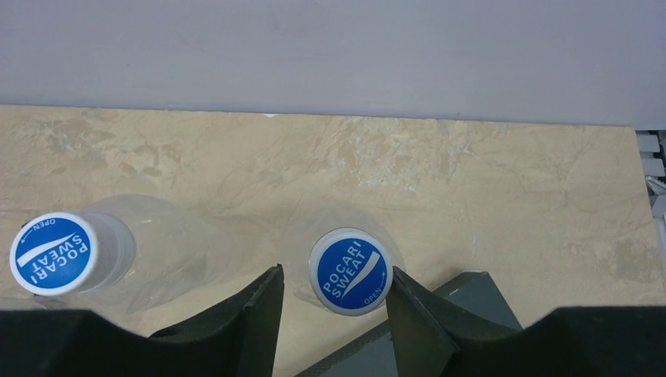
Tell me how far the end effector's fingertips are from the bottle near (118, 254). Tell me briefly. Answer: Measured from the fingertips, the bottle near (118, 254) is 0.085 m away.
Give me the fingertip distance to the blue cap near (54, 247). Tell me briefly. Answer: The separation between the fingertips and the blue cap near (54, 247) measures 0.102 m.
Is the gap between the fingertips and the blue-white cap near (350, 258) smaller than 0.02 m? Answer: No
